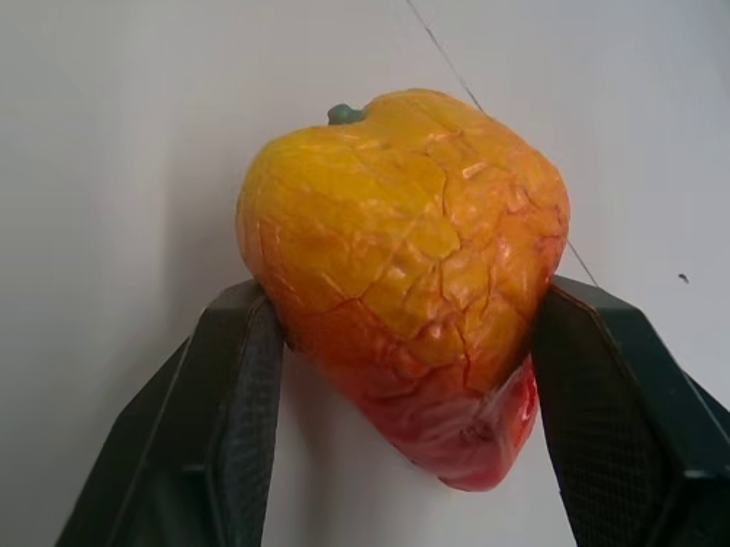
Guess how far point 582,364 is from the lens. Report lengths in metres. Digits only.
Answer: 0.076
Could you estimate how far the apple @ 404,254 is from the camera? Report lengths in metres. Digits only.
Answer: 0.074
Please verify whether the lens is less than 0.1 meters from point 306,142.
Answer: Yes.
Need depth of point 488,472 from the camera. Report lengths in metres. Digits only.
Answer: 0.098
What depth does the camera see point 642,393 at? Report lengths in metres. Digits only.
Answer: 0.064
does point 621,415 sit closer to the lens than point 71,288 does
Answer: Yes.
